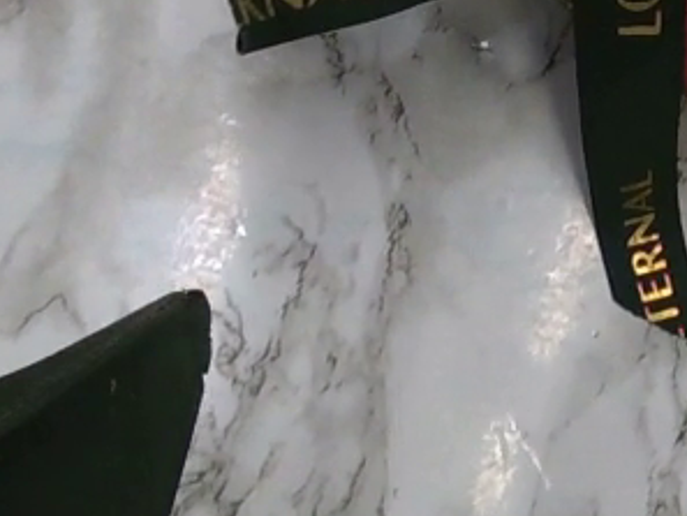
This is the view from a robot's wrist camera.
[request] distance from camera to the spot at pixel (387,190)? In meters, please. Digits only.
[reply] 0.253
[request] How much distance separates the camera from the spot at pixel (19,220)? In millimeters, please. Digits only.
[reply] 258
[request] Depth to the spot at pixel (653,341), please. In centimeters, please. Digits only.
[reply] 26.0
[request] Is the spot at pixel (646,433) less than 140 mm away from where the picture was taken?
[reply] No.
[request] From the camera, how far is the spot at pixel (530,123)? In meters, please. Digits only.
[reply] 0.247
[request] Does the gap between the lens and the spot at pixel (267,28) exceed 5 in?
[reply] Yes.
